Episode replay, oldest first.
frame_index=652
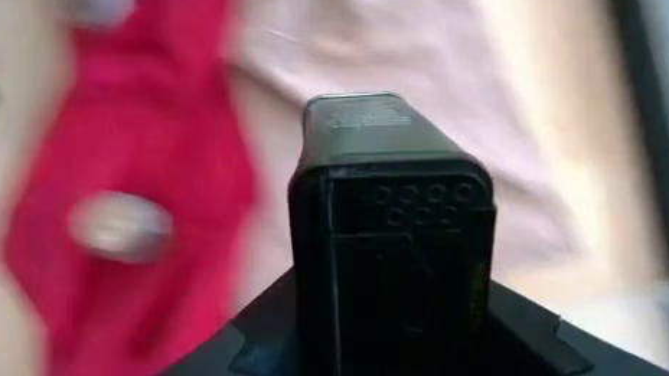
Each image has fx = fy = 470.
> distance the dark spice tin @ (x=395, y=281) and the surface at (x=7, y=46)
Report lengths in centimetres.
Going straight from the dark spice tin @ (x=395, y=281) to the surface at (x=7, y=46) covers 39.5 centimetres.
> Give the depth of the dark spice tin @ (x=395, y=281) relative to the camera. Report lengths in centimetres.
The dark spice tin @ (x=395, y=281) is at a depth of 7.3 centimetres.
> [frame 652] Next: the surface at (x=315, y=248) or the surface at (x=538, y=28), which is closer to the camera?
Of the surface at (x=538, y=28) and the surface at (x=315, y=248), the one nearer the lens is the surface at (x=315, y=248).
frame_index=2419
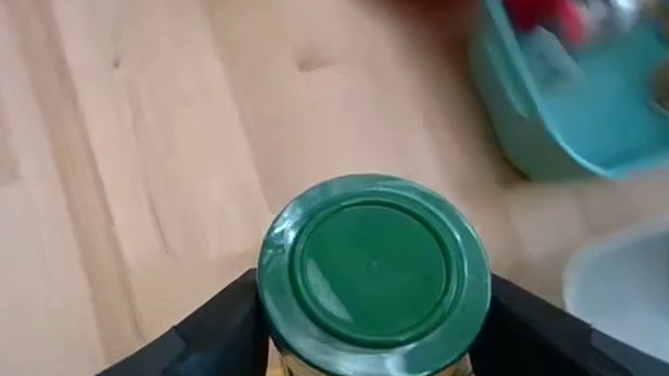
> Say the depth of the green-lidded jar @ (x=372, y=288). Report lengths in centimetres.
In this image, the depth of the green-lidded jar @ (x=372, y=288) is roughly 8.6 centimetres.
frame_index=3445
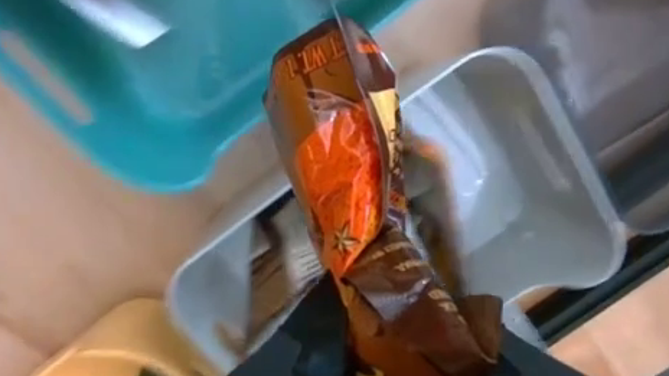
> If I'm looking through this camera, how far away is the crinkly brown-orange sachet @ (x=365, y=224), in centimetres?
Measured from the camera, the crinkly brown-orange sachet @ (x=365, y=224) is 8.5 centimetres away.
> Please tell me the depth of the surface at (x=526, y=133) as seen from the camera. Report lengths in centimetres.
The camera is separated from the surface at (x=526, y=133) by 24.6 centimetres.
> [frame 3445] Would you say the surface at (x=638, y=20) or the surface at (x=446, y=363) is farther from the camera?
Between the surface at (x=638, y=20) and the surface at (x=446, y=363), the greater distance from the camera belongs to the surface at (x=638, y=20).
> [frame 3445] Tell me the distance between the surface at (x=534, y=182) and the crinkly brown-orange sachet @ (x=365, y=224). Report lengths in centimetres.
The actual distance between the surface at (x=534, y=182) and the crinkly brown-orange sachet @ (x=365, y=224) is close to 21.9 centimetres.
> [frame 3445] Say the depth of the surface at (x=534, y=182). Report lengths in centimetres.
Relative to the camera, the surface at (x=534, y=182) sits at a depth of 27.4 centimetres.
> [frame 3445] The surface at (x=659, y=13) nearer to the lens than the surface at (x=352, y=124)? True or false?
False
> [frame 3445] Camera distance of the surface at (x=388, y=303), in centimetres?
Seen from the camera, the surface at (x=388, y=303) lies at a depth of 7.6 centimetres.
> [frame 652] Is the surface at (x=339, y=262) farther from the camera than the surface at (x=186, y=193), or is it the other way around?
Ranking the surface at (x=339, y=262) and the surface at (x=186, y=193) by depth, the farther comes out as the surface at (x=186, y=193).
